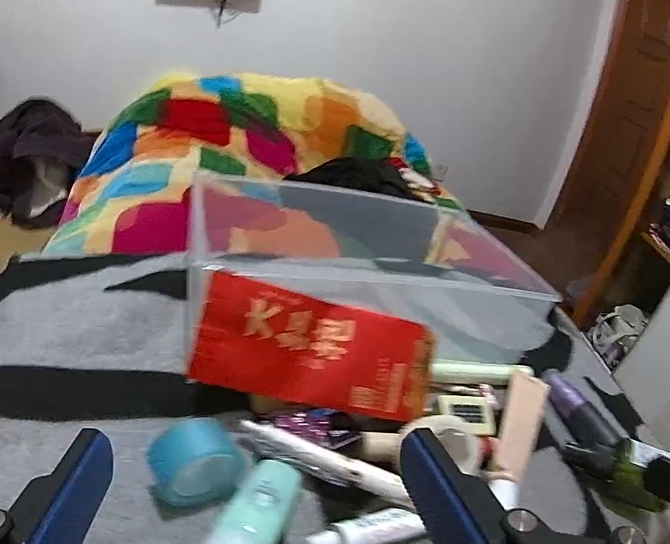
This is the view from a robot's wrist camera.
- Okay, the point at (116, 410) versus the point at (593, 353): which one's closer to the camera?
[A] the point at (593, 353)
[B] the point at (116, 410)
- [B]
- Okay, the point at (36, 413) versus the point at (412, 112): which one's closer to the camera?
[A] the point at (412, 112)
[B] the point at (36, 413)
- [B]
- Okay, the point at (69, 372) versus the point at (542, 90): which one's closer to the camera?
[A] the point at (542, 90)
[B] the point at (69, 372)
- [B]
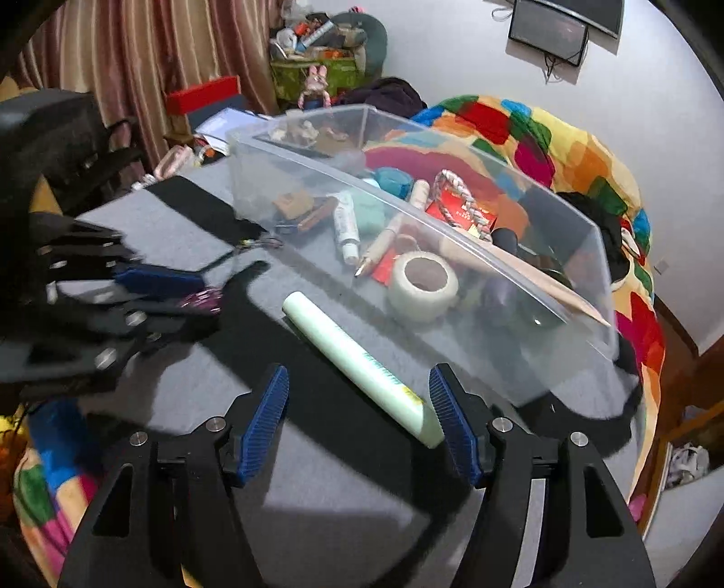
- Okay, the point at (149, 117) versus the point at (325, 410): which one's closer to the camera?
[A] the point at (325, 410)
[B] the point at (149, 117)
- [A]
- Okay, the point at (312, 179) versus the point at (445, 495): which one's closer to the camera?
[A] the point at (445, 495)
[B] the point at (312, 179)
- [A]
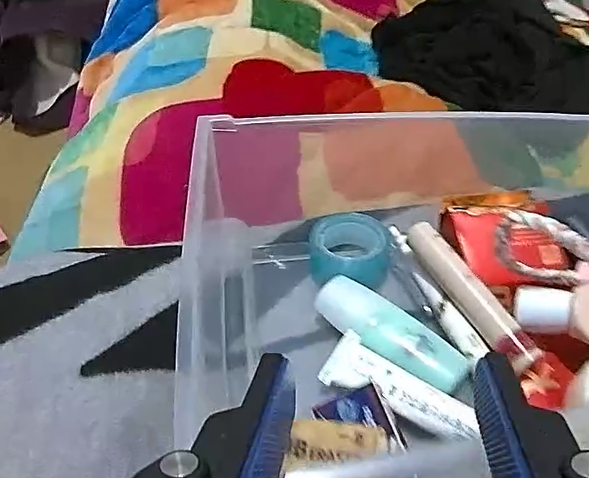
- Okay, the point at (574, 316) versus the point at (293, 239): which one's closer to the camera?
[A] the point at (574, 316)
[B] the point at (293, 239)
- [A]
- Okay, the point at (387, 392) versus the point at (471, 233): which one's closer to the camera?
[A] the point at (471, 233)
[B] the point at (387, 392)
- [B]
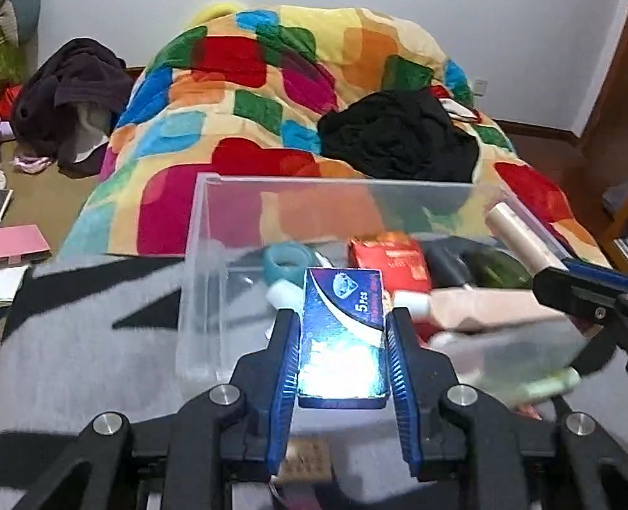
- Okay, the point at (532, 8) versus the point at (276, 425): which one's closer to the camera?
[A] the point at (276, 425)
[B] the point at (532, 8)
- [A]
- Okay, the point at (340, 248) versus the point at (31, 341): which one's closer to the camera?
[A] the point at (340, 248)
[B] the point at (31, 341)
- [B]
